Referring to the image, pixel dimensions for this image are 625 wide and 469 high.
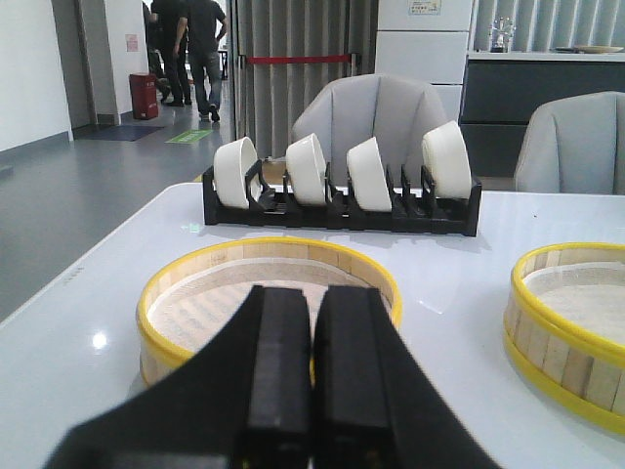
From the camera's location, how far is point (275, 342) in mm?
90

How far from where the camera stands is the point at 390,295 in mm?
418

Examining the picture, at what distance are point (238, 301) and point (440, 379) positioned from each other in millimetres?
197

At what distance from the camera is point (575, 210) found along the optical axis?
0.813 m

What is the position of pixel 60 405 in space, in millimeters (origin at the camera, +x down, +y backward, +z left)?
(148, -371, 195)

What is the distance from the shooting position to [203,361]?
82 millimetres

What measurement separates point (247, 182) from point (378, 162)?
196mm

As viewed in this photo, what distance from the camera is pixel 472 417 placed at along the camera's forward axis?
0.362 metres

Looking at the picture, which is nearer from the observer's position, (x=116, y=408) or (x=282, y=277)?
(x=116, y=408)

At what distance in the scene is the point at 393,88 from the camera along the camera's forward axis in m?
1.539

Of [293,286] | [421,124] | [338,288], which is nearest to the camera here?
[338,288]

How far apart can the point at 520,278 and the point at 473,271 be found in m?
0.164

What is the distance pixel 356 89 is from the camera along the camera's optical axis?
156.6cm

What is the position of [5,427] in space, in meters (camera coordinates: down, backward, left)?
(0.156, -0.349, 0.223)

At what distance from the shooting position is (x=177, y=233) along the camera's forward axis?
27.43 inches

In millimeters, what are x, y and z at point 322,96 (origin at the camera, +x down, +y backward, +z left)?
(-383, -1572, -31)

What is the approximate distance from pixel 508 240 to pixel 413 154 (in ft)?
2.721

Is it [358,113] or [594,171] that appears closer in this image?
[594,171]

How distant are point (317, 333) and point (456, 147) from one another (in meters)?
0.611

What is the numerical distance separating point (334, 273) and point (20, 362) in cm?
29.4

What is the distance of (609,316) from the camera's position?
0.440 meters

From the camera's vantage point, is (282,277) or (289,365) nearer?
(289,365)

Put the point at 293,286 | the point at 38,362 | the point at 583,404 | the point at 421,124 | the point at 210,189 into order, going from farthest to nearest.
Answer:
1. the point at 421,124
2. the point at 210,189
3. the point at 293,286
4. the point at 38,362
5. the point at 583,404
